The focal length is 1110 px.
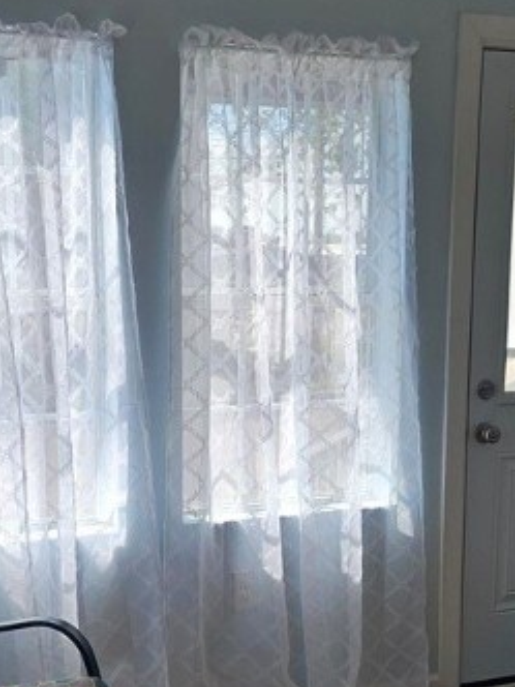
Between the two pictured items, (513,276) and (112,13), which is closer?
(112,13)

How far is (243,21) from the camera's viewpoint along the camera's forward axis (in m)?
3.30

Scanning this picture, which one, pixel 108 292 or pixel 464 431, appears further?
pixel 464 431

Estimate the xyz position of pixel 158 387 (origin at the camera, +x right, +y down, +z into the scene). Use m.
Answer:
(-0.29, 0.13, 3.22)

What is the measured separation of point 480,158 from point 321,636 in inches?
62.8

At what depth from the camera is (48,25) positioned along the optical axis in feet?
9.86

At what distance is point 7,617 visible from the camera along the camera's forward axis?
9.73 ft

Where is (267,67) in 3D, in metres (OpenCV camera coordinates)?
(0.03, -0.78, 3.28)

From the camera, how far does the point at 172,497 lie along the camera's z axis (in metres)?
3.22

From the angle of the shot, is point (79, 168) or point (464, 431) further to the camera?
point (464, 431)

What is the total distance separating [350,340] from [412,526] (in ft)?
2.09

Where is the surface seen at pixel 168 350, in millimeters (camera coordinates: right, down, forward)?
(-259, 23, 3214)

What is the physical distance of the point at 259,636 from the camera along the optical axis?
132 inches

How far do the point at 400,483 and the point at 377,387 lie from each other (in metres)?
0.31

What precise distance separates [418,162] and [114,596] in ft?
5.38

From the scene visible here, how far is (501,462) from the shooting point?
12.4ft

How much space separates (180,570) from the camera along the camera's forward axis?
3.25 metres

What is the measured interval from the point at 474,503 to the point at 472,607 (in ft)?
1.17

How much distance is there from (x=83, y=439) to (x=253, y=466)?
21.1 inches

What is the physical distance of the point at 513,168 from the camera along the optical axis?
146 inches

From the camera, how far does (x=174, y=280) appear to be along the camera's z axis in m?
3.19
